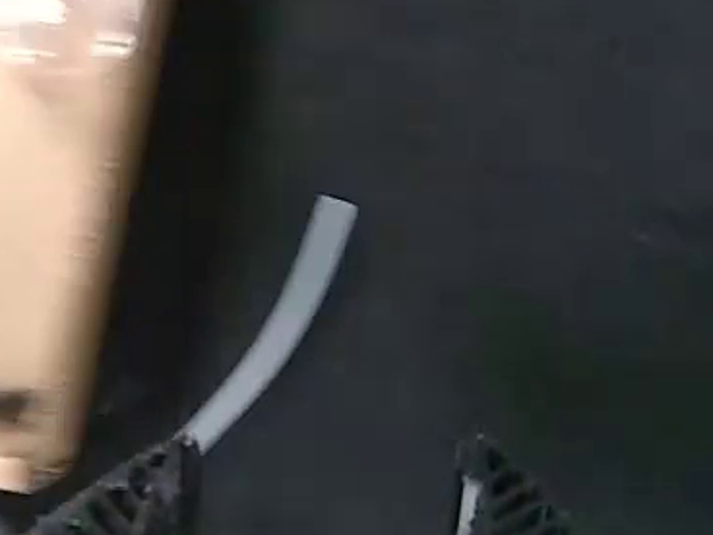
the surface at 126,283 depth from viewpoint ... 8.8 inches.
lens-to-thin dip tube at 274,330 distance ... 8.9 inches.
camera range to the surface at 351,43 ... 9.3 inches.
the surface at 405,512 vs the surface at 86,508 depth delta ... 4.6 inches.
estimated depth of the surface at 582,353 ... 9.2 inches.
